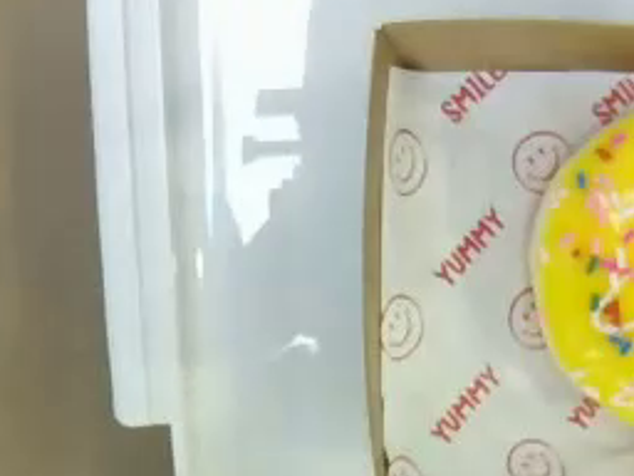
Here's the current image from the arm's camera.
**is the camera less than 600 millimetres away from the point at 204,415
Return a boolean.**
True

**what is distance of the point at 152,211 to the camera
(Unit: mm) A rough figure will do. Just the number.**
236

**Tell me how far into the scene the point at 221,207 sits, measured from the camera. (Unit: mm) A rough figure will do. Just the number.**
249

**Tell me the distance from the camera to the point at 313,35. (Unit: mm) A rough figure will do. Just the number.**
242

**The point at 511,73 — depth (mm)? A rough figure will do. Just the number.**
244

